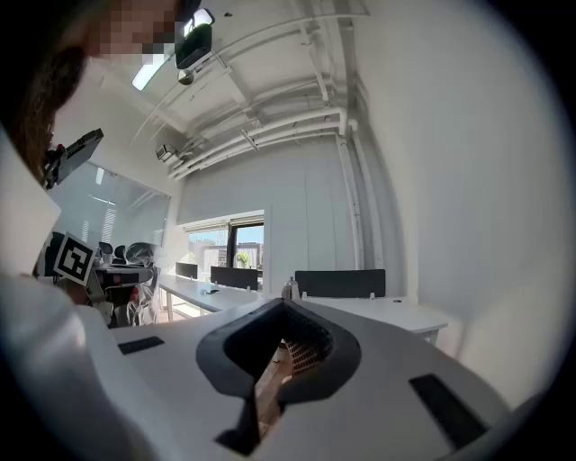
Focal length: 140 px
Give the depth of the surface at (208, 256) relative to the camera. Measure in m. 2.35
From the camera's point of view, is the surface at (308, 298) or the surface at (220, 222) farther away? surface at (220, 222)
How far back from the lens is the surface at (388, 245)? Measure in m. 1.25
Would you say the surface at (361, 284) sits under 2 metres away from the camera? yes
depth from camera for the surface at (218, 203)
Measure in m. 2.15
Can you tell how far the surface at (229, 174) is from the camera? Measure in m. 2.21
